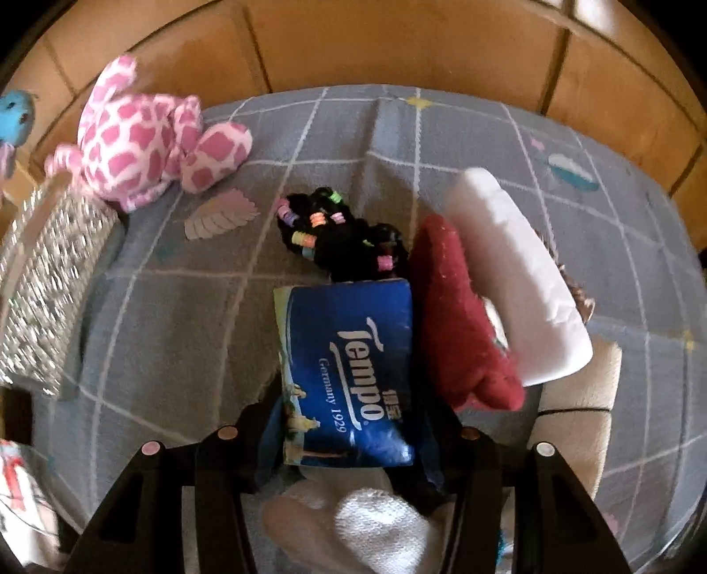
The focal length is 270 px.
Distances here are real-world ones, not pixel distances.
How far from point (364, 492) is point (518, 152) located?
0.904 ft

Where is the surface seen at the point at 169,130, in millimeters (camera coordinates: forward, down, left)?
(154, -149, 150)

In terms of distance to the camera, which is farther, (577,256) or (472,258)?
(577,256)

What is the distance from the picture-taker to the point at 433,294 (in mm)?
101

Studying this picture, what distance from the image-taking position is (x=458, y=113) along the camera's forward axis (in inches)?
8.09

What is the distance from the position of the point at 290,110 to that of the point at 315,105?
0.026 m

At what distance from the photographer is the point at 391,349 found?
93mm

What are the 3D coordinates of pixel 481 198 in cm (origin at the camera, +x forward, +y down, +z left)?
(9.5, -4.5, -5.5)

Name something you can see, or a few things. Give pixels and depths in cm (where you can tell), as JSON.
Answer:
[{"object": "beige cloth", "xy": [575, 416]}, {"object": "pink spotted plush", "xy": [142, 141], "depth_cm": 12.7}, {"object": "blue Tempo tissue pack", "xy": [349, 375], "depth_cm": 9.3}, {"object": "glittery silver basket", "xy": [44, 274]}, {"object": "grey checked bed cover", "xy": [177, 309], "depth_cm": 15.4}]

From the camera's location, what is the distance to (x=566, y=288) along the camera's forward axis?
0.256 ft

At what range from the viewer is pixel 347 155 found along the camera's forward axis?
0.189 meters

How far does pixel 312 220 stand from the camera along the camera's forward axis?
0.132 metres

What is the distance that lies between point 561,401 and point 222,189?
0.876ft

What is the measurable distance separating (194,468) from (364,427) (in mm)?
60

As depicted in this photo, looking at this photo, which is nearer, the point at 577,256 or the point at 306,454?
the point at 306,454

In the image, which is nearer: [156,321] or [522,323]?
[522,323]

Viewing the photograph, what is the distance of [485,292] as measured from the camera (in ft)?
0.320

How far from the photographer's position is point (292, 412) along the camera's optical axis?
9.4 cm
